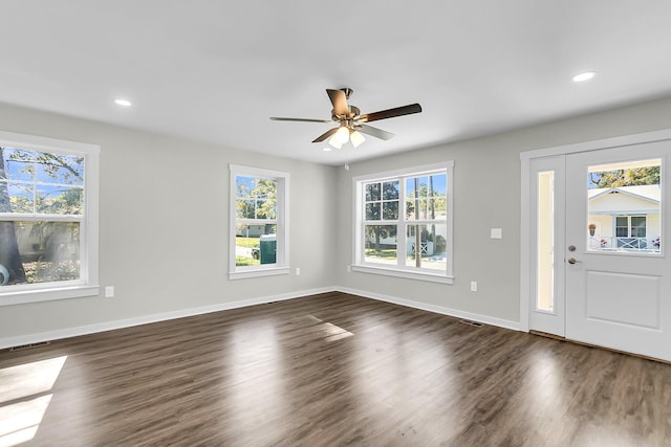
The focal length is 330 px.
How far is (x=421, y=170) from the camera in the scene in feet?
16.8

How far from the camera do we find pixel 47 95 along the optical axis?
3.09 m

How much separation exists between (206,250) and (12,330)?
2.14 meters

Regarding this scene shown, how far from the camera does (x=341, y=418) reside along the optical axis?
7.14 ft

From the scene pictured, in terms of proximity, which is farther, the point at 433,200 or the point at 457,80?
the point at 433,200

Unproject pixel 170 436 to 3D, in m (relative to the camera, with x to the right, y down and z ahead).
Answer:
(-0.99, 1.28, 1.97)

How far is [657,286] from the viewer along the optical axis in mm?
3123

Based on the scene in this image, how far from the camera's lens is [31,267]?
11.8 ft

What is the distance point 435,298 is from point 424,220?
1.23 meters

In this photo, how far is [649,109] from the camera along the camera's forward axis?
318 centimetres

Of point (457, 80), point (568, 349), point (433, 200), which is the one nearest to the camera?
point (457, 80)

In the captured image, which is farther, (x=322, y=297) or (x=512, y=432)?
(x=322, y=297)

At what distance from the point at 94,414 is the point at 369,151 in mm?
4440

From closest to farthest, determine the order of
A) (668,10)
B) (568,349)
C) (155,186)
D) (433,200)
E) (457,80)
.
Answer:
(668,10), (457,80), (568,349), (155,186), (433,200)

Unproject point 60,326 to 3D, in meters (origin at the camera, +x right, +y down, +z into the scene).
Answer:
(-3.07, 1.15, 3.66)

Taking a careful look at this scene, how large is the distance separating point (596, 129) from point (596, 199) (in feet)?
2.44

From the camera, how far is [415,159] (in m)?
5.20

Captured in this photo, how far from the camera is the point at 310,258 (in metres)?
6.14

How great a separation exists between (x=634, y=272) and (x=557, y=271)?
666 mm

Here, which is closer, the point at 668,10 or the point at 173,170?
the point at 668,10

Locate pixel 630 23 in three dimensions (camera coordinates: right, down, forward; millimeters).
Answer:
(1762, -1196, 1960)

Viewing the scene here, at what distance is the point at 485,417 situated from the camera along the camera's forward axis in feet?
7.18

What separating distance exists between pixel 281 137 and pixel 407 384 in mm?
3327
